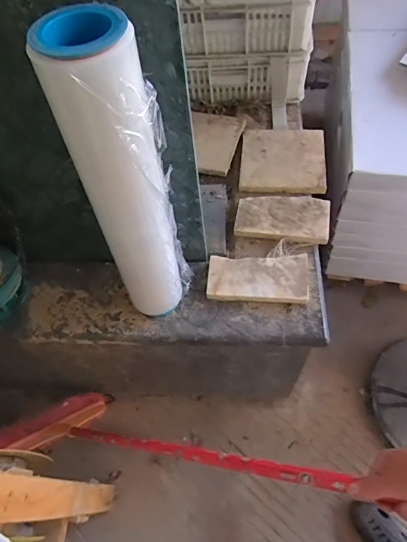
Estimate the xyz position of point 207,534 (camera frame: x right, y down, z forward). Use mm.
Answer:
(12, 714, 1076)

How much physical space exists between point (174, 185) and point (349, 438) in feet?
3.086

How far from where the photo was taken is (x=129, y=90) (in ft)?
1.342

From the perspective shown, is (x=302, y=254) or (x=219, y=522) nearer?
(x=302, y=254)

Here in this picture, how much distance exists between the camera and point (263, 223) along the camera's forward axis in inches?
35.31

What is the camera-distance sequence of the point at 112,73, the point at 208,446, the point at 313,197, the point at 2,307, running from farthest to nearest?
the point at 208,446 → the point at 313,197 → the point at 2,307 → the point at 112,73

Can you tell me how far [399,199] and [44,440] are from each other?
107.8 centimetres

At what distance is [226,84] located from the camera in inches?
45.03

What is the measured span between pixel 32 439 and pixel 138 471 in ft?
1.100

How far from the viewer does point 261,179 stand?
3.186ft

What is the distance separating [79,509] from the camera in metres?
0.868

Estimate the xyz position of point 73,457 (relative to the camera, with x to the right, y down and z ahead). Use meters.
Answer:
(-0.387, 0.554, 1.173)

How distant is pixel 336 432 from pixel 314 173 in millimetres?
760

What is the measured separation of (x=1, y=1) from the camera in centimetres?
46.2

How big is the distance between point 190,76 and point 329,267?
0.730 m

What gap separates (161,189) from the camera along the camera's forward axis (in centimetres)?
53.1

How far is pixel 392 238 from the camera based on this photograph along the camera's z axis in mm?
1166

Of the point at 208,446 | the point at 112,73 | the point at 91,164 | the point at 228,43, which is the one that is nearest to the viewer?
the point at 112,73

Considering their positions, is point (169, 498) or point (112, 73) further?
point (169, 498)

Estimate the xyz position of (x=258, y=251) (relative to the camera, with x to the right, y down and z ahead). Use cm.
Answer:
(12.1, -4.3, 88.6)

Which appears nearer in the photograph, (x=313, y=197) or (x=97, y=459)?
(x=313, y=197)

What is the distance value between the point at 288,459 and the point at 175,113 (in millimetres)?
1004

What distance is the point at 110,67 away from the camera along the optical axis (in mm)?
382
